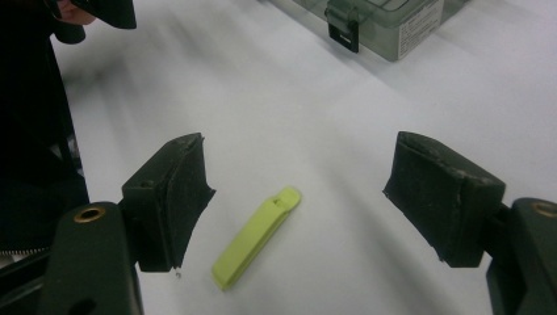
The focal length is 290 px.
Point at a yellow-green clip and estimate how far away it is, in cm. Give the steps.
Location: (256, 238)
Edges: (215, 283), (292, 188)
Span in the image = √((292 - 215)² + (283 - 188)²) = 122 px
Physical span ≈ 6.8 cm
Distance = focal length · physical span / span in the image = 290 · 6.8 / 122 = 16.2 cm
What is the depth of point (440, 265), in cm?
12.9
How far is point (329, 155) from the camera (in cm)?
17.3
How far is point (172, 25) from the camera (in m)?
0.299
